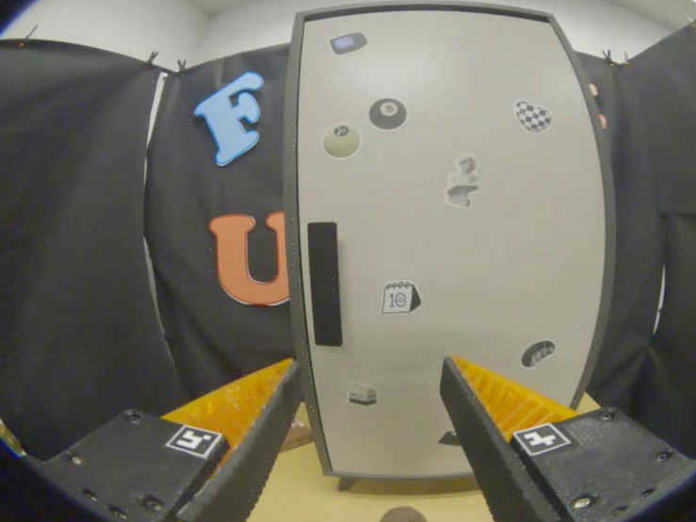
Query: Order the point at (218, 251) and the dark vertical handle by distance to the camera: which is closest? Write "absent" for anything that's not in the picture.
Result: dark vertical handle
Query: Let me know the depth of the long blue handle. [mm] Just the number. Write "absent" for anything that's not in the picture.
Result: absent
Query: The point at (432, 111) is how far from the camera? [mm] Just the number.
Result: 283
